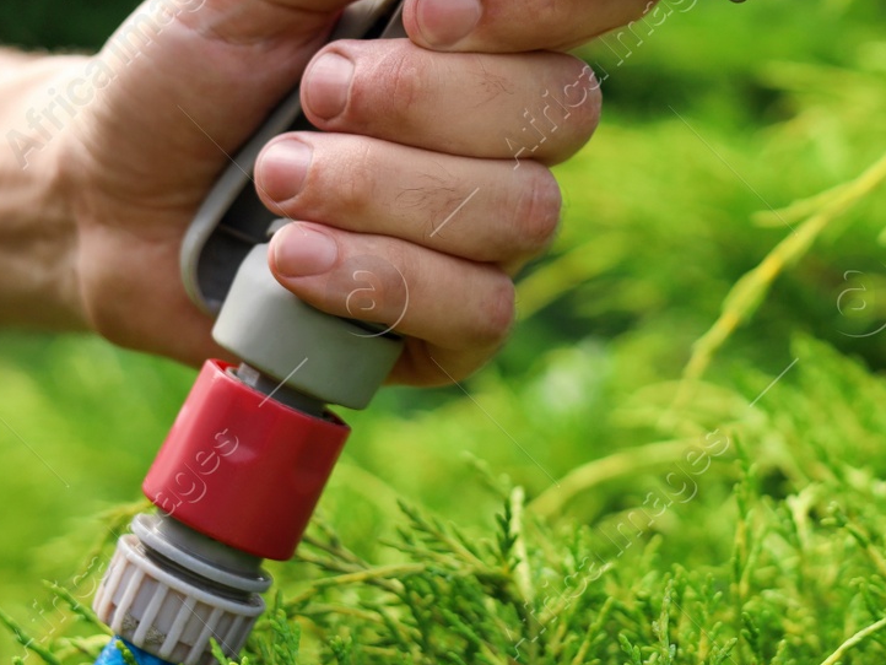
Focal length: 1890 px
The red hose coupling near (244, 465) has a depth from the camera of 341 mm.
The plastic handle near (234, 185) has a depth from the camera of 379 mm.
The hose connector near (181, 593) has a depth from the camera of 336 mm.
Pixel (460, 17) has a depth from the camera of 351 mm.
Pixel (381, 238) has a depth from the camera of 357 mm.
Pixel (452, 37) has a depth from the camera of 355 mm.
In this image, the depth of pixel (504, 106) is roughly 362 mm.
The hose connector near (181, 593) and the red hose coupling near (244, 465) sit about 24 mm from each other.
